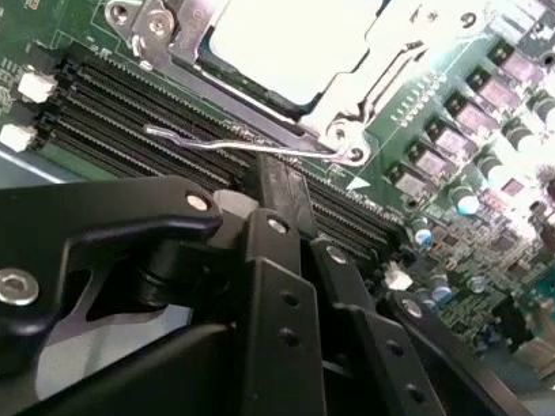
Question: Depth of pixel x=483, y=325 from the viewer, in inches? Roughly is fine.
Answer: 10 inches

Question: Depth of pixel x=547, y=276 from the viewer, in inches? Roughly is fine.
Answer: 9 inches

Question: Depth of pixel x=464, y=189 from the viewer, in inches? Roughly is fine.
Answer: 8 inches

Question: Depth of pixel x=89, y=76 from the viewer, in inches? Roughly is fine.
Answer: 7 inches

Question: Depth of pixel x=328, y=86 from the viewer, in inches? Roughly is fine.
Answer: 7 inches

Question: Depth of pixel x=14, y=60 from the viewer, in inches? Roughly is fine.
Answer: 7 inches

